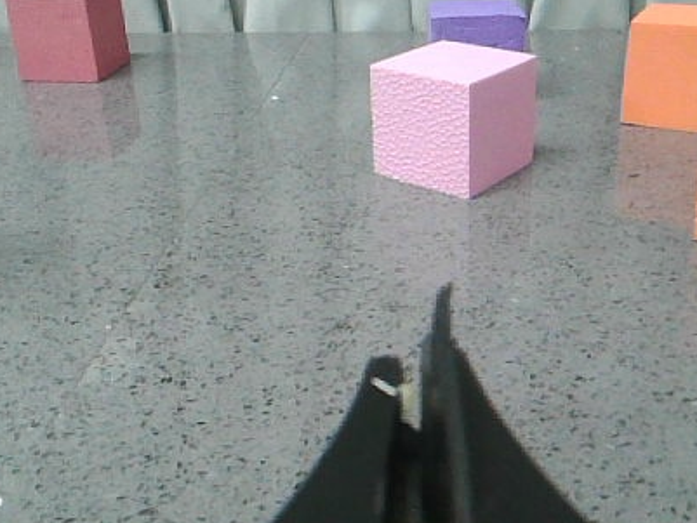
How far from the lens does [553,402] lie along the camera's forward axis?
0.890ft

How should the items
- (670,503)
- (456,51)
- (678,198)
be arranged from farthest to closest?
(456,51) → (678,198) → (670,503)

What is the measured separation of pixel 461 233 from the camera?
37.9 cm

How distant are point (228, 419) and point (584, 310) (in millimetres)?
136

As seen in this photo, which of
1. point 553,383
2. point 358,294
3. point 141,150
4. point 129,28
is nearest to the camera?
point 553,383

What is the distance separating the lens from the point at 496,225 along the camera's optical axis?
0.385m

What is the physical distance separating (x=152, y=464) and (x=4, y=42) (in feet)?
1.947

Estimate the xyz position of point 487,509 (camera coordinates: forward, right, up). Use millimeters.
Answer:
(78, 12, -22)

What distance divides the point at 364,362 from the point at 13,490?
0.364 feet

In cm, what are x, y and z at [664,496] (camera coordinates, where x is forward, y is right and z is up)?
(23.4, 8.5, -6.3)

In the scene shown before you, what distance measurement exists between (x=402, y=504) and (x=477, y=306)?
0.242m

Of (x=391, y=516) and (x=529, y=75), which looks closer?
(x=391, y=516)

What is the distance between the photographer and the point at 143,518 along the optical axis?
0.240 metres

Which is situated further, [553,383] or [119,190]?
[119,190]

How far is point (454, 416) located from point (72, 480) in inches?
7.43

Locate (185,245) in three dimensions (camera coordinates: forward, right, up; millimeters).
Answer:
(382, -71, 7)

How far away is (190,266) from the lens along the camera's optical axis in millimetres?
364

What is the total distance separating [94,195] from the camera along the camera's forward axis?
43.7 centimetres

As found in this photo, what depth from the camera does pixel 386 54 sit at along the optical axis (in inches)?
26.29

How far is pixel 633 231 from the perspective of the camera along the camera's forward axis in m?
0.373

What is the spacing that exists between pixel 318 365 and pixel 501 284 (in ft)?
0.284

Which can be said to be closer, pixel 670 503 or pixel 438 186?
pixel 670 503

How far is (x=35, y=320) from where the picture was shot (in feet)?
1.095
